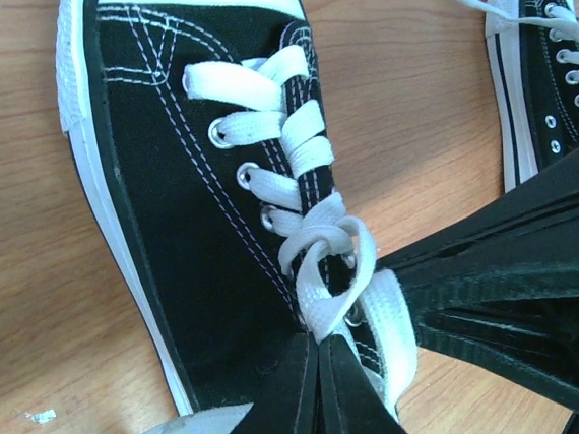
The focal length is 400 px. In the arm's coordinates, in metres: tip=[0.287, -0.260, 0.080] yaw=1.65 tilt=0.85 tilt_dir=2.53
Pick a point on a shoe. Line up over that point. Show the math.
Shoe: at (192, 117)
Where the gripper would land: (245, 340)
Error right in the image ~ -0.023 m
Error up in the image ~ 0.069 m
Image right, in the arm's axes = (cos(yaw), sin(yaw)) = (cos(1.65), sin(1.65)) = (-0.079, 0.997)
Image up, in the arm's axes = (-sin(yaw), cos(yaw)) = (-0.997, -0.079)
Move = error right * image right + error up * image up = -0.023 * (-0.079, 0.997) + 0.069 * (-0.997, -0.079) = (-0.067, -0.028) m
Goal = tip + move = (0.287, -0.260) + (-0.067, -0.028) = (0.220, -0.288) m
Distance to move = sqrt((-0.067)**2 + (-0.028)**2) = 0.073 m
Lined up to begin with (within 0.02 m)? 0.073 >= 0.02, so no
